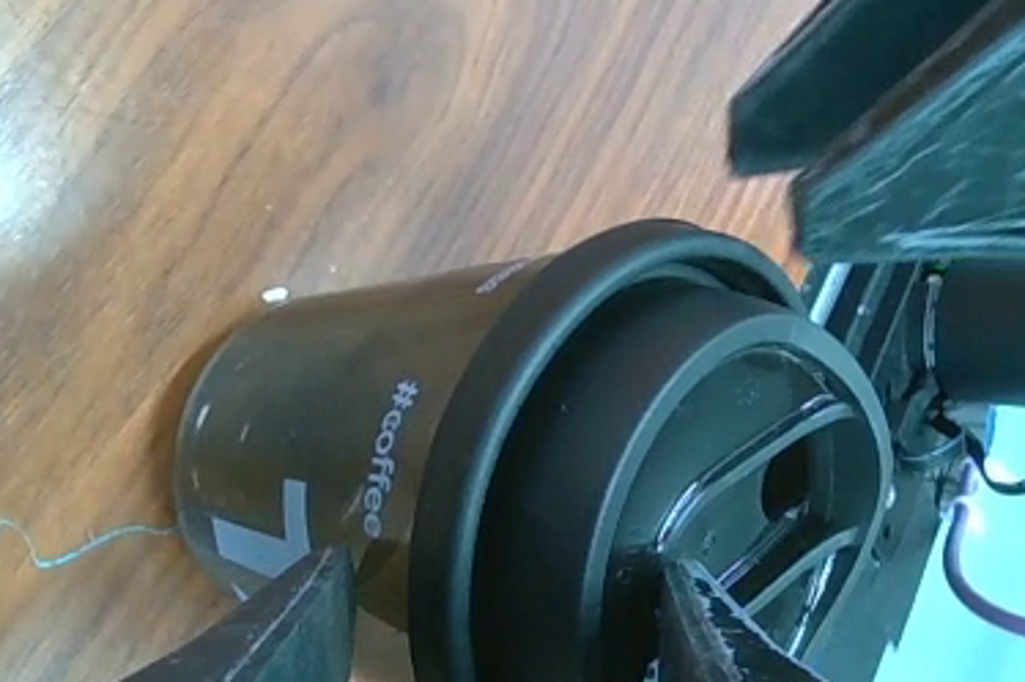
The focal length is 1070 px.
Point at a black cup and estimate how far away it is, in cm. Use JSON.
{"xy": [505, 434], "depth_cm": 13.4}
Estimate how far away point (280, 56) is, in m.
0.215
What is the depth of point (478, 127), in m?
0.257
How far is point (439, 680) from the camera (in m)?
0.131
